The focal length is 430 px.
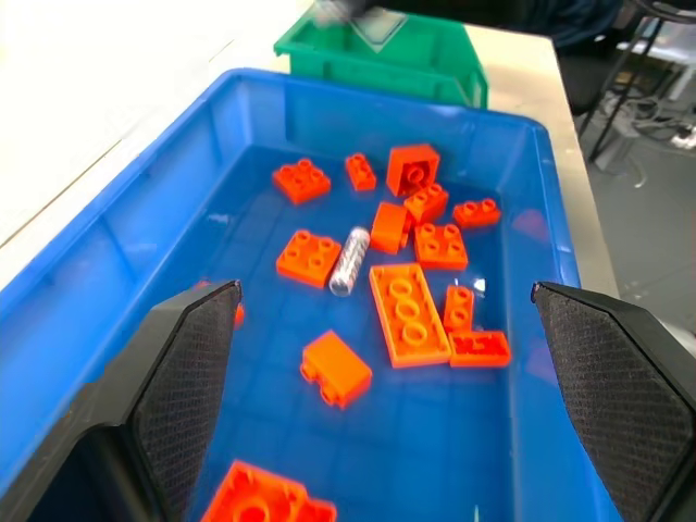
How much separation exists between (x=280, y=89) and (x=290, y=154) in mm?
48

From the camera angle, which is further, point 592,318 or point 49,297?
point 49,297

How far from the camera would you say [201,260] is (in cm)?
25.4

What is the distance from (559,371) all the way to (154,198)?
21.6cm

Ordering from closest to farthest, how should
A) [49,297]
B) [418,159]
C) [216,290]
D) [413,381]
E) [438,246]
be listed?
[216,290]
[49,297]
[413,381]
[438,246]
[418,159]

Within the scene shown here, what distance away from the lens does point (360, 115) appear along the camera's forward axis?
0.311 meters

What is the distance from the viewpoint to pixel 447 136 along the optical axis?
0.309 meters

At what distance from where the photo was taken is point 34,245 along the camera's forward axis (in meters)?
0.244

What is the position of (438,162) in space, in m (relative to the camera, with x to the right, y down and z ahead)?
(0.068, -0.076, 0.320)

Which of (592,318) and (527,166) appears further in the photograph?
(527,166)

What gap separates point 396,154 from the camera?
298 mm

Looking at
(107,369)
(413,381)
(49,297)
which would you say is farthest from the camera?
(413,381)

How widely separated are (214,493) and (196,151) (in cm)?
19.5

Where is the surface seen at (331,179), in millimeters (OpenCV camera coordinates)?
(-12, -62, 316)

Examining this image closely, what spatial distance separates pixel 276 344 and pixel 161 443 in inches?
6.32

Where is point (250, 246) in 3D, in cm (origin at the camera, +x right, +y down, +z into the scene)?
(-6.0, -1.1, 26.5)

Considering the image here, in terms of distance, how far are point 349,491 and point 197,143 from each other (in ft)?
0.710

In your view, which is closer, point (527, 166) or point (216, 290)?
point (216, 290)

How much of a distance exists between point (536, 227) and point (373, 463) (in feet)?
0.493

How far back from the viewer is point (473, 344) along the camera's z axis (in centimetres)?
21.9

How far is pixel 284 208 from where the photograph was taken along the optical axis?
0.291 meters

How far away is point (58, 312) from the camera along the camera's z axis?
180mm

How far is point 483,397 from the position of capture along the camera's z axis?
0.691 ft
